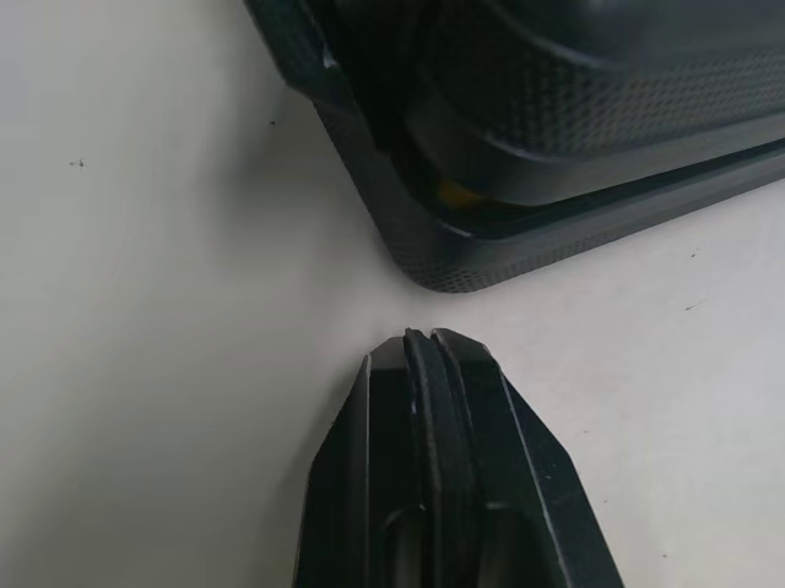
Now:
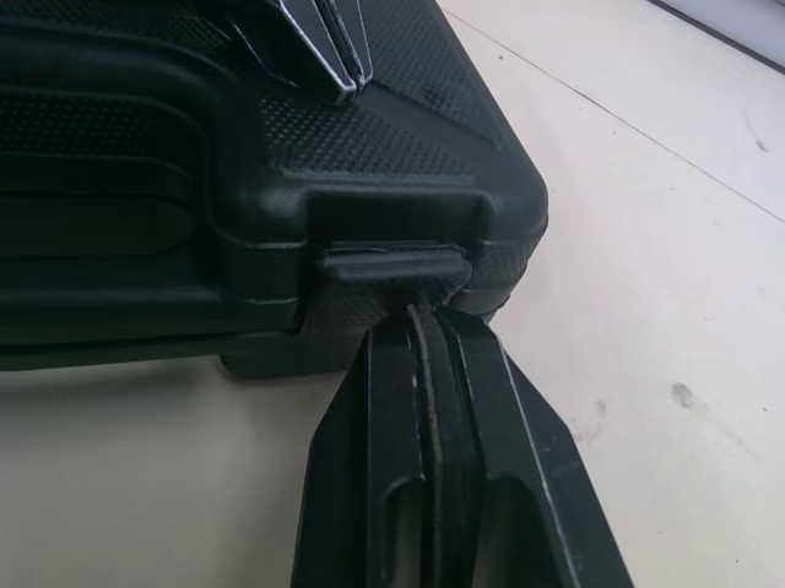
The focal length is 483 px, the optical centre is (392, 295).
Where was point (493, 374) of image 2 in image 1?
on the gripper
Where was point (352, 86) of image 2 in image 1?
out of view
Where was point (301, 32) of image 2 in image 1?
out of view
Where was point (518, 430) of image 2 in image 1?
on the gripper
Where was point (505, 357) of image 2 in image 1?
on the gripper
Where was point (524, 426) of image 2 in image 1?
on the gripper
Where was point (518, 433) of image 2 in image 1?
on the gripper
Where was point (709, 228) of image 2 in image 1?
out of view
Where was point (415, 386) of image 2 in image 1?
on the gripper
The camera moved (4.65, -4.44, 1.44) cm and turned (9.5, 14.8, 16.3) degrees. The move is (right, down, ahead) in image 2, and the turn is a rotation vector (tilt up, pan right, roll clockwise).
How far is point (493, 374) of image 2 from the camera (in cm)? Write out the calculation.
Match in image 1: it moves with the camera, so can't triangulate
Depth by eye ≈ 6.9 cm
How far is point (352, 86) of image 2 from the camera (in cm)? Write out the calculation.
Match in image 1: out of view, so can't triangulate
Depth by eye ≈ 8.4 cm
